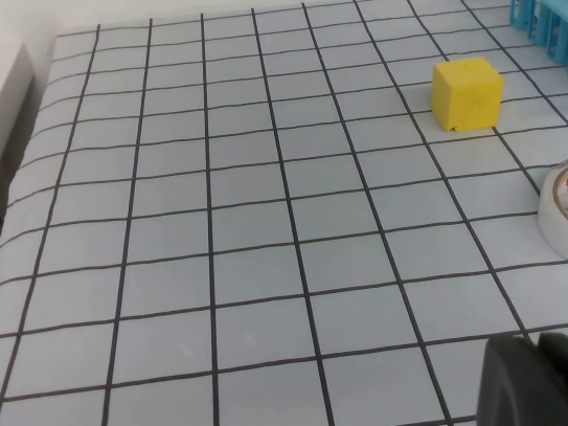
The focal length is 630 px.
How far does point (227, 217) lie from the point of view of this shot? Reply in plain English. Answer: The camera is 40.4 cm from point (227, 217).
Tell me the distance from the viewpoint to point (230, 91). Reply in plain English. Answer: Estimated at 53.6 cm.
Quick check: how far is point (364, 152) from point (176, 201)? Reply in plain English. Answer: I'd say 13.7 cm.
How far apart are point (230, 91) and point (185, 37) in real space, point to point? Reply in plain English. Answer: Just about 13.1 cm.
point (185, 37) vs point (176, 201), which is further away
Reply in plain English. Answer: point (185, 37)
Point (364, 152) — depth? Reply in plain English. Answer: Point (364, 152) sits about 45.1 cm away.
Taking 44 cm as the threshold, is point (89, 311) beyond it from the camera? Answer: No
